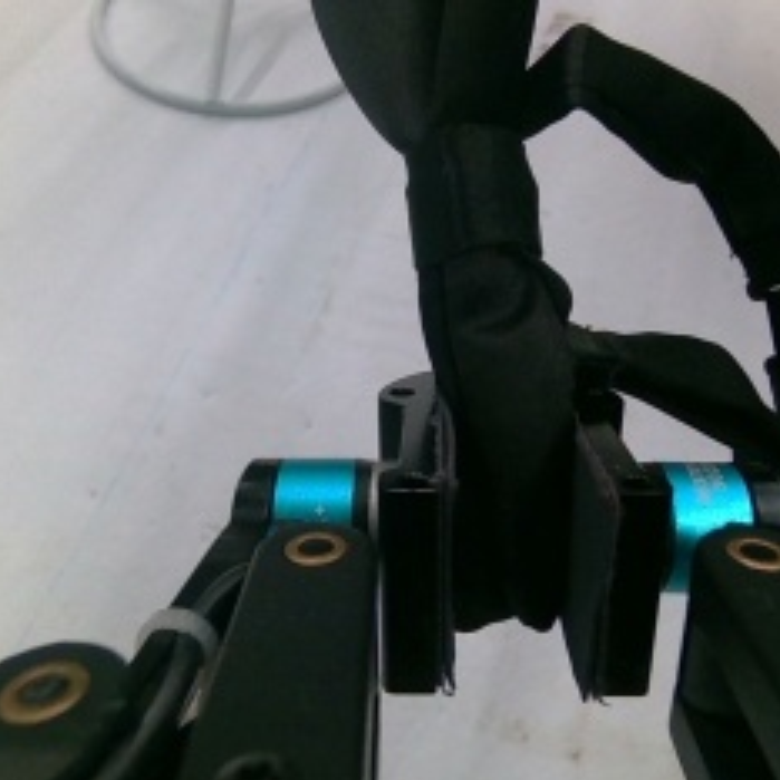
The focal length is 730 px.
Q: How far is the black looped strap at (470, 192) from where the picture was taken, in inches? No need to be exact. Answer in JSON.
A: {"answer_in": 3}
